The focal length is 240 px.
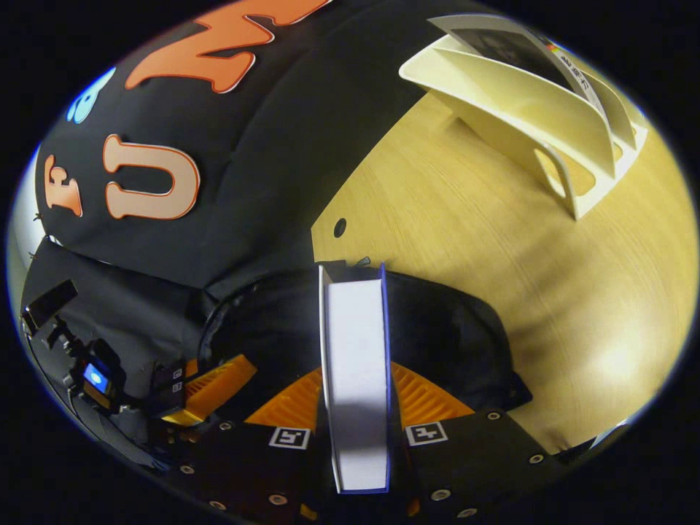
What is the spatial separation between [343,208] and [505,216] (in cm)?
42.7

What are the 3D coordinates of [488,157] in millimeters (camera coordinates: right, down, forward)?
(226, -196, 296)

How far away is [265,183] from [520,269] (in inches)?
22.62

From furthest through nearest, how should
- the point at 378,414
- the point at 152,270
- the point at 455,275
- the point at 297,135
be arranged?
1. the point at 152,270
2. the point at 297,135
3. the point at 455,275
4. the point at 378,414

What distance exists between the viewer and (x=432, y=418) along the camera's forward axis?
7.1 centimetres

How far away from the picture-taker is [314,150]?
49.4 cm

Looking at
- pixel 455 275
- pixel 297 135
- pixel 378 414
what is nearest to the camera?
pixel 378 414

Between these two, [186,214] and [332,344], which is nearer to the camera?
[332,344]

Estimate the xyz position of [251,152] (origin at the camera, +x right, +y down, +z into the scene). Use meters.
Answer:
(-0.223, -0.286, 0.439)

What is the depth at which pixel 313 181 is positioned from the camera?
22.90 inches

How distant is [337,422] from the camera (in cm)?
9.6

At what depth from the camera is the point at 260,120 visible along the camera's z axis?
1.238ft

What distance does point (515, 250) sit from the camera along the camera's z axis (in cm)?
25.4

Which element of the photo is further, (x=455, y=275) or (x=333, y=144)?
(x=333, y=144)

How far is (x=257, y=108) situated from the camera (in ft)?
1.140

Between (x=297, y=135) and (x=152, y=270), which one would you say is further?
(x=152, y=270)

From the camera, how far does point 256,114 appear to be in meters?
0.359

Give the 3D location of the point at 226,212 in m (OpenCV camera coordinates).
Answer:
(-0.338, -0.158, 0.561)

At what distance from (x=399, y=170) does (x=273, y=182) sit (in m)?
0.313

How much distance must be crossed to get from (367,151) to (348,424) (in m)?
0.626

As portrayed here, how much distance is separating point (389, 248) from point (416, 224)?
7.9 cm

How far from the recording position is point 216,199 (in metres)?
0.513

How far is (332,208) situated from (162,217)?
1.649 ft
